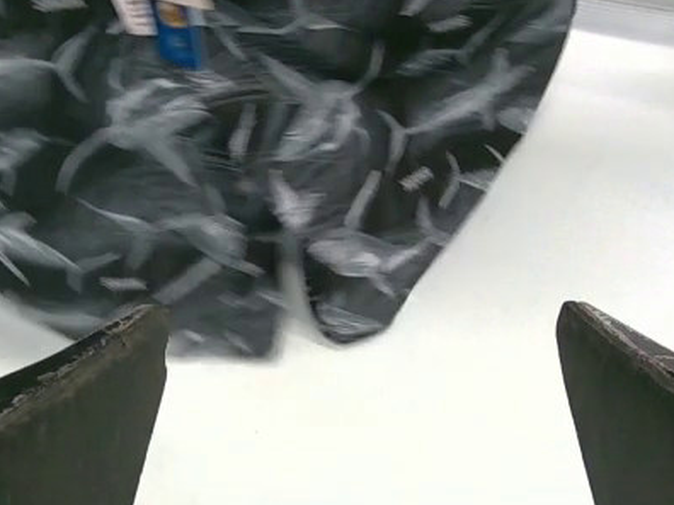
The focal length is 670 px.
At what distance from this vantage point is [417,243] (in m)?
0.500

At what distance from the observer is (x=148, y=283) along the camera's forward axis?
1.648 feet

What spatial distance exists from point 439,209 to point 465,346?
105 mm

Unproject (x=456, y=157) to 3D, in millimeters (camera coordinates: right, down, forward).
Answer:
(91, -73, 501)

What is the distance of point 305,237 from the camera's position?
0.477 meters

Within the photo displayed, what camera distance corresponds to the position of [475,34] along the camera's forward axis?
1.478 ft

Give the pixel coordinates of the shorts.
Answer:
(245, 85)

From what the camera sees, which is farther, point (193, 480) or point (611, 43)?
point (611, 43)

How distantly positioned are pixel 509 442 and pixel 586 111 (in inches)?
11.42

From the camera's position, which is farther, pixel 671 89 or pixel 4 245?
pixel 671 89

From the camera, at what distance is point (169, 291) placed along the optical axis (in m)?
0.506

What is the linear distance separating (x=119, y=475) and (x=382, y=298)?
1.219 feet

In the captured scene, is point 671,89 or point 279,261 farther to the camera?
point 671,89

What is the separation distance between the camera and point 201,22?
0.411 meters

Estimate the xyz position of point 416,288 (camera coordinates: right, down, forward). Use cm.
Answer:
(6.1, 2.7, 51.1)

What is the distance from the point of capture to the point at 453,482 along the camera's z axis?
439 mm

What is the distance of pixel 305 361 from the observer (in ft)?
1.645

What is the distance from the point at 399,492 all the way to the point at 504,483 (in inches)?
2.75
